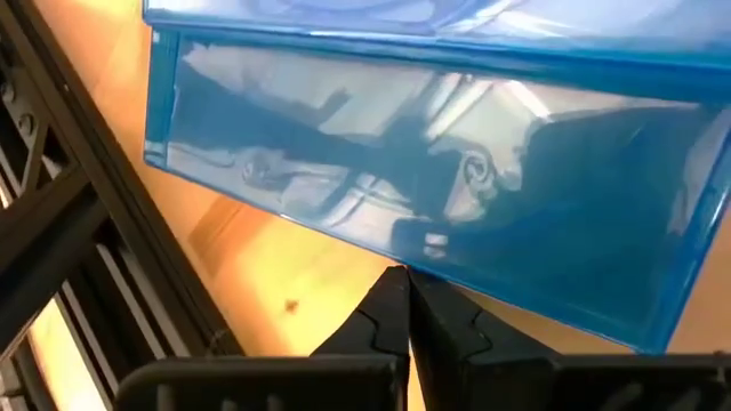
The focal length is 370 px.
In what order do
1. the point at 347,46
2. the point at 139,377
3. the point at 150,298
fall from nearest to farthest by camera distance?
the point at 139,377 → the point at 347,46 → the point at 150,298

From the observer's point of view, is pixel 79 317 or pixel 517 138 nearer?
pixel 517 138

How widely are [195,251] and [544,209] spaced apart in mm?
133

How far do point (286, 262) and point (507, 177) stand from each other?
0.279ft

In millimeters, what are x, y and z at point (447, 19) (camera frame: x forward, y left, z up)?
(83, -18, 43)

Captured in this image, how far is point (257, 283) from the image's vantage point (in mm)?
144

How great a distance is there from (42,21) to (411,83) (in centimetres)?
20.0

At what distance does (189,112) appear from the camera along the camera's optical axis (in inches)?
4.81

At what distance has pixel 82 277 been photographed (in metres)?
0.150

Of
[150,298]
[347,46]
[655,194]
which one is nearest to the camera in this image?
[655,194]

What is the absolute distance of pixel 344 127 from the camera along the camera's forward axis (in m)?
0.100

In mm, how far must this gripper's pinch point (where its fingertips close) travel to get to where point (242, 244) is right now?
69

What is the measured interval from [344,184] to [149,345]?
0.352ft

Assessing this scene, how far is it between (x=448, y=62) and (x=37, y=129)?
171 mm

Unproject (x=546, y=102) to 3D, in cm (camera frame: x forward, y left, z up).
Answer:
(7.8, -3.8, 2.3)

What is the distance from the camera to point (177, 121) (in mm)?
125

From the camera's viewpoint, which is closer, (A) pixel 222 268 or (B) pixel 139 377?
(B) pixel 139 377

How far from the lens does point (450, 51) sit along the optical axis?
84 mm

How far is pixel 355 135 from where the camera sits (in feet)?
0.325

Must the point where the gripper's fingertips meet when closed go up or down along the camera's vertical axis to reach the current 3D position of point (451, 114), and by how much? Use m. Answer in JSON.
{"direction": "up", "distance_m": 0.041}

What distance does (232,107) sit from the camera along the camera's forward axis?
0.376 feet

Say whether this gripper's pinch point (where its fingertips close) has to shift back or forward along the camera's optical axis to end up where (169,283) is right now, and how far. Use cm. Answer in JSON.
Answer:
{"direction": "forward", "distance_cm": 3.6}

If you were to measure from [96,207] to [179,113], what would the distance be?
61 millimetres

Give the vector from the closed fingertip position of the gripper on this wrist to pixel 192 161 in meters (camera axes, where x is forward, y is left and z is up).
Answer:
(0.015, 0.070, 0.035)

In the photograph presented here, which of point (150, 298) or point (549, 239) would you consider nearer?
point (549, 239)

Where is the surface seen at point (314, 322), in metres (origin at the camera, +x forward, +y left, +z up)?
(0.134, 0.020, -0.041)

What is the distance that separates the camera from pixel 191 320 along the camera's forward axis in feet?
0.468
